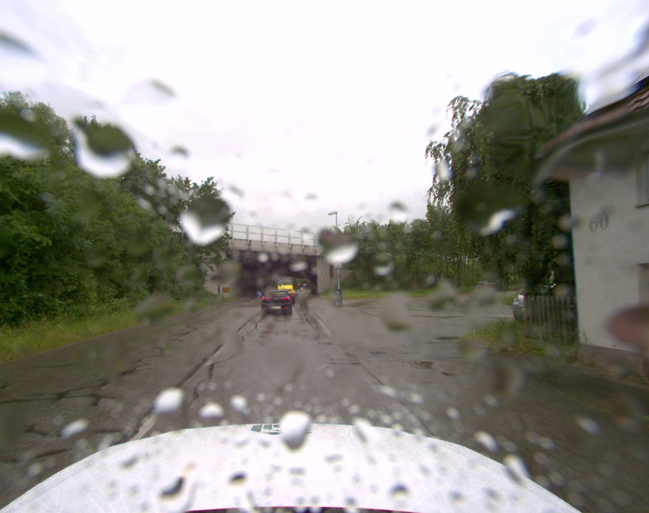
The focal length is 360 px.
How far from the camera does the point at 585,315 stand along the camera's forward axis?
7.82 m

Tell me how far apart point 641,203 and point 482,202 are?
323 centimetres

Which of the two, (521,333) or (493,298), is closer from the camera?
(521,333)

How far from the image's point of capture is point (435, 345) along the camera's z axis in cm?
910

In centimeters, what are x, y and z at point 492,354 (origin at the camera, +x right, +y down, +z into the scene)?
(347, 207, 809)

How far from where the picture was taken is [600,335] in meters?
7.48

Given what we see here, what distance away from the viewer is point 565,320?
27.7 ft

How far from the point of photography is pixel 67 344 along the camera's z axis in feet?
31.5

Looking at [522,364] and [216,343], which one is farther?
[216,343]

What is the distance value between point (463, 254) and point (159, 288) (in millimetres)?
18954

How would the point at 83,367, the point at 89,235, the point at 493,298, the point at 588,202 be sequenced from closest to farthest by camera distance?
1. the point at 83,367
2. the point at 588,202
3. the point at 89,235
4. the point at 493,298

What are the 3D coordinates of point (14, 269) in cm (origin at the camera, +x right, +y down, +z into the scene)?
(-1060, 42, 1100)

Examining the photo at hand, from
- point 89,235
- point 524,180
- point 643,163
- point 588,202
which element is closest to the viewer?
point 643,163

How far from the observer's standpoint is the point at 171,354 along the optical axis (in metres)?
7.89

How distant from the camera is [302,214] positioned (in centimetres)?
2771

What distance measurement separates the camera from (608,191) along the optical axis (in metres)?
7.39

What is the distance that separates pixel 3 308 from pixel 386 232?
51.7m

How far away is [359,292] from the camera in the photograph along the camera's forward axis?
5005 cm

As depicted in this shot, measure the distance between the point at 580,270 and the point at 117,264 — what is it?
60.5 feet

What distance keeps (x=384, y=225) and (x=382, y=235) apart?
8.00 ft

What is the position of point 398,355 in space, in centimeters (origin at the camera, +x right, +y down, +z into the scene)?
(150, 211, 792)

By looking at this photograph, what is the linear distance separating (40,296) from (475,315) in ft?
60.3

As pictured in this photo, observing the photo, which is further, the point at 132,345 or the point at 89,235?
the point at 89,235
